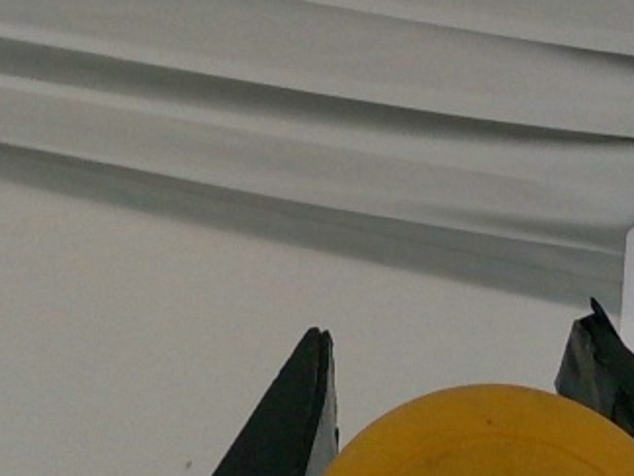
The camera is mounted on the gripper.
How far from the camera would you say the surface at (271, 453) is (inches)?
Answer:
3.0 inches
How far from the camera would you say the surface at (49, 155) is (inches)?
Answer:
34.4 inches
How far from the camera would you say the surface at (535, 212) is (inches)?
Answer:
31.6 inches
How far from the camera would you say the surface at (431, 181) is (inches)?
Answer:
30.0 inches
How far from the camera would you say the surface at (319, 57) is (inches)?
Answer:
22.4 inches
